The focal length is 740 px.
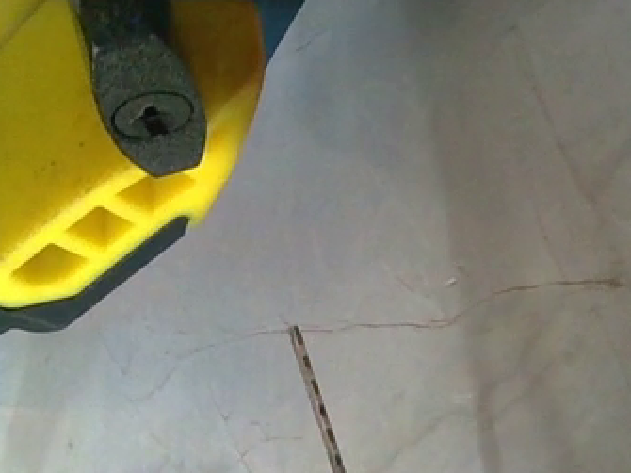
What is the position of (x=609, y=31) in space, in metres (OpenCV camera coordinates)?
(0.051, -0.035, 0.128)

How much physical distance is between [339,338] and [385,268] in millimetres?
21

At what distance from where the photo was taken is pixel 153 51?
0.094 meters

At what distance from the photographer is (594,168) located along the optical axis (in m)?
0.125

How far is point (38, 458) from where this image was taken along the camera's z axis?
355 mm

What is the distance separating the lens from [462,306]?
0.144 meters

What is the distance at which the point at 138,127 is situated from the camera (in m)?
0.104

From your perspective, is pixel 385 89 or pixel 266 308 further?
pixel 266 308

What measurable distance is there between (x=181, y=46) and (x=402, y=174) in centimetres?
7.6

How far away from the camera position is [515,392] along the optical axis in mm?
129

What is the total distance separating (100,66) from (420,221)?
0.083 meters

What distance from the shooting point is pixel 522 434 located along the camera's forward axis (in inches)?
4.94

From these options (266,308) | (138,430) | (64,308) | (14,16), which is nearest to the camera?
(14,16)

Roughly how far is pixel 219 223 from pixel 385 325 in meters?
0.091

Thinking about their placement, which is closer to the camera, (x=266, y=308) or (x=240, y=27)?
(x=240, y=27)

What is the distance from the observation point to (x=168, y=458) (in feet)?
0.783

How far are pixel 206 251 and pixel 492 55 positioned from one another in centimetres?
12.3

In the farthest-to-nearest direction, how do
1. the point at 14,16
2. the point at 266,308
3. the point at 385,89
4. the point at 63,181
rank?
the point at 266,308 → the point at 385,89 → the point at 63,181 → the point at 14,16

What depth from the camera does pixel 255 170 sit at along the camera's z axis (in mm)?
225

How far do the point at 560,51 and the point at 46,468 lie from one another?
304mm

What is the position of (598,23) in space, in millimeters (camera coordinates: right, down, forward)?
(50, -37, 130)

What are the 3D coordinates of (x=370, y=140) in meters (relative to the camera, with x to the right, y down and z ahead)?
(0.013, -0.023, 0.180)

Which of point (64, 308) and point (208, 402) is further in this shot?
point (208, 402)
